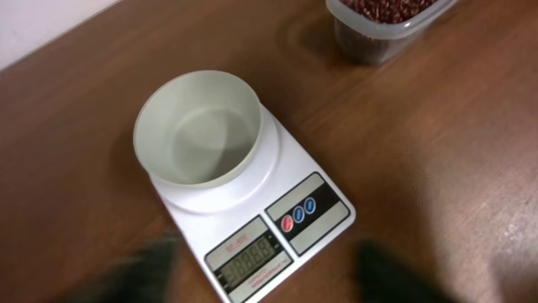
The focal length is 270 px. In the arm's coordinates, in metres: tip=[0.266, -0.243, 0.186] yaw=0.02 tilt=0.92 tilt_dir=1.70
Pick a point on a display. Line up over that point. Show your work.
Display: at (258, 252)
Where the gripper would land: (293, 271)
Error right in the picture ≈ -0.033 m
Error up in the picture ≈ 0.016 m
Picture right, in the arm's axes = (cos(yaw), sin(yaw)) = (cos(0.02), sin(0.02)) = (1.000, 0.020)
Picture up, in the arm's axes = (-sin(yaw), cos(yaw)) = (-0.020, 1.000)
Move = error right * picture right + error up * picture up = -0.033 * (1.000, 0.020) + 0.016 * (-0.020, 1.000) = (-0.033, 0.015) m
Target = tip + move = (0.266, -0.243) + (-0.033, 0.015) = (0.233, -0.228) m
Length of the move = sqrt((-0.033)^2 + 0.015^2) = 0.036 m
Already lined up (within 0.02 m)? 0.036 >= 0.02, so no
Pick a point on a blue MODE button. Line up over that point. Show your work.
Blue MODE button: at (311, 202)
Where the gripper would land: (293, 271)
Error right in the picture ≈ 0.020 m
Error up in the picture ≈ 0.064 m
Picture right, in the arm's axes = (cos(yaw), sin(yaw)) = (cos(0.02), sin(0.02)) = (1.000, 0.020)
Picture up, in the arm's axes = (-sin(yaw), cos(yaw)) = (-0.020, 1.000)
Move = error right * picture right + error up * picture up = 0.020 * (1.000, 0.020) + 0.064 * (-0.020, 1.000) = (0.019, 0.064) m
Target = tip + move = (0.266, -0.243) + (0.019, 0.064) = (0.285, -0.179) m
Length of the move = sqrt(0.019^2 + 0.064^2) = 0.067 m
Already lined up (within 0.02 m)? 0.067 >= 0.02, so no
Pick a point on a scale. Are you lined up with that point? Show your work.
Scale: at (258, 221)
Where the gripper would land: (293, 271)
Error right in the picture ≈ -0.033 m
Error up in the picture ≈ 0.045 m
Picture right, in the arm's axes = (cos(yaw), sin(yaw)) = (cos(0.02), sin(0.02)) = (1.000, 0.020)
Picture up, in the arm's axes = (-sin(yaw), cos(yaw)) = (-0.020, 1.000)
Move = error right * picture right + error up * picture up = -0.033 * (1.000, 0.020) + 0.045 * (-0.020, 1.000) = (-0.034, 0.044) m
Target = tip + move = (0.266, -0.243) + (-0.034, 0.044) = (0.232, -0.199) m
Length of the move = sqrt((-0.034)^2 + 0.044^2) = 0.056 m
Lined up (within 0.02 m)? 0.056 >= 0.02, so no
